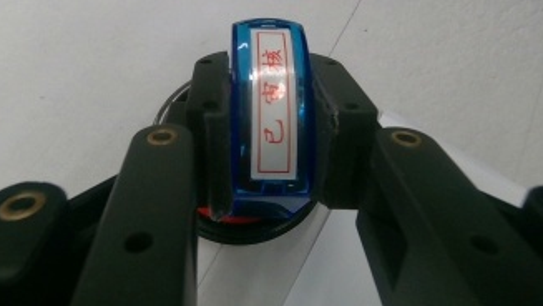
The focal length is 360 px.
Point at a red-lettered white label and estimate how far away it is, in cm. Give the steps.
Location: (273, 113)
Edges: (273, 30), (273, 178)
Apparent size = 178 − 30 = 148 px
True size ≈ 4.2 cm
Distance from the camera = focal length × true size / apparent size = 360 × 4.2 / 148 = 10.2 cm
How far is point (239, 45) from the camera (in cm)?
10.2
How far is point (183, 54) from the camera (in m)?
0.165
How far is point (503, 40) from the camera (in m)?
0.174
